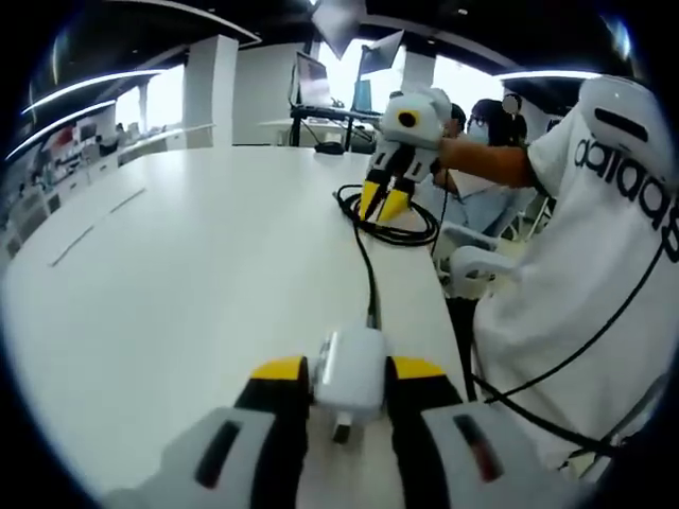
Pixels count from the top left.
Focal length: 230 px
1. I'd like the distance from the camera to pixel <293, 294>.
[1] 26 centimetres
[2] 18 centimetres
2
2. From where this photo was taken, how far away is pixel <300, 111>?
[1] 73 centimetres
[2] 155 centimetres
1
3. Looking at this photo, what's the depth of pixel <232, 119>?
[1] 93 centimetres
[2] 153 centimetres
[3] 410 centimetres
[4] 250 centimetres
3
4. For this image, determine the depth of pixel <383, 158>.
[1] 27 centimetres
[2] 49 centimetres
1
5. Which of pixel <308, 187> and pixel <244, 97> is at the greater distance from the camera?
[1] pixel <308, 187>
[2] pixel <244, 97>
2
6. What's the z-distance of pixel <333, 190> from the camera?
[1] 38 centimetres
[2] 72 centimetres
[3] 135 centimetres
1
